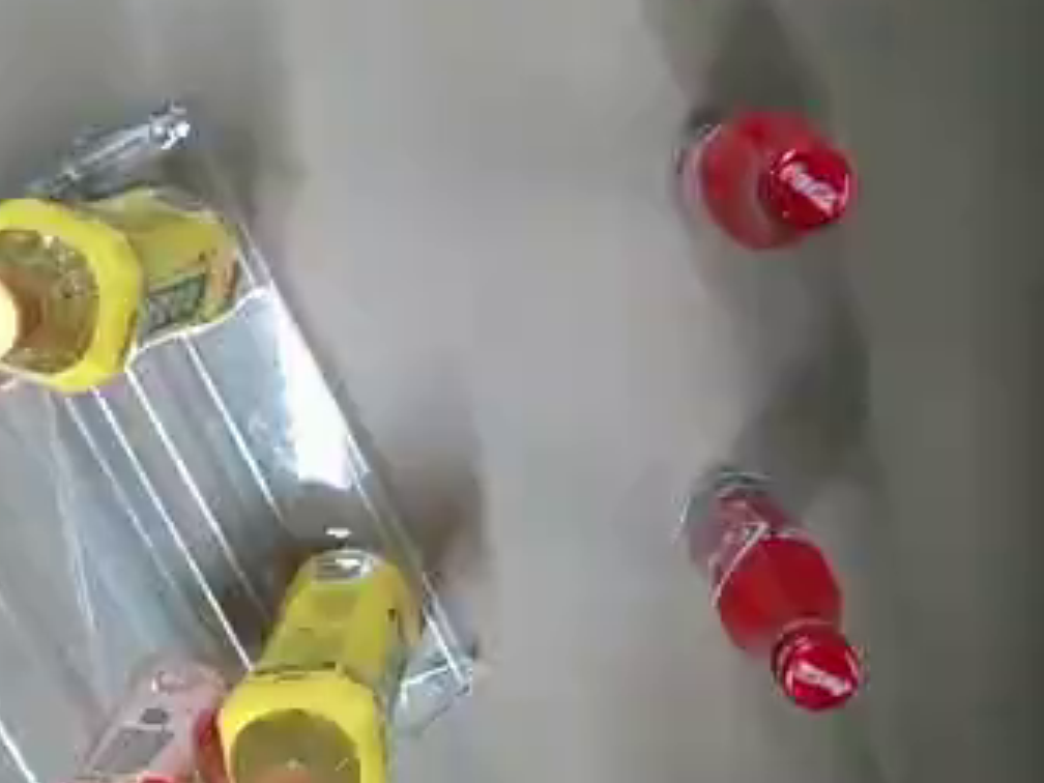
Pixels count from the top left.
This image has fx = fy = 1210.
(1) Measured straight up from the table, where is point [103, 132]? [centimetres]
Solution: ~0.0 centimetres.
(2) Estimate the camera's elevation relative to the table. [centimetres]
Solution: ~57.9 centimetres.
